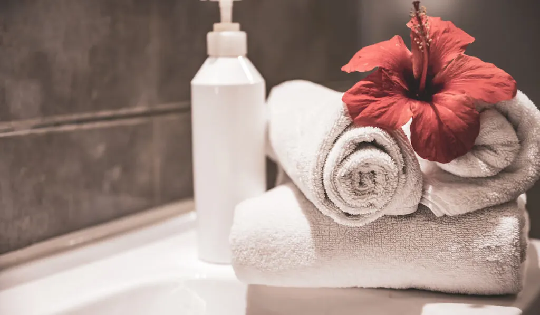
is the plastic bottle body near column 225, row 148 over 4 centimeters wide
Yes.
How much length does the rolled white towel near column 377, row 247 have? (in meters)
0.245 meters.
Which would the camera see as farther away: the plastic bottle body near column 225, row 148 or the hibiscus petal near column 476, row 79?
The plastic bottle body.
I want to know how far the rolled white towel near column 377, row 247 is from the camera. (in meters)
0.608 meters.
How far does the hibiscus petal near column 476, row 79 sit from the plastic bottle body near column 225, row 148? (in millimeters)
254 millimeters.
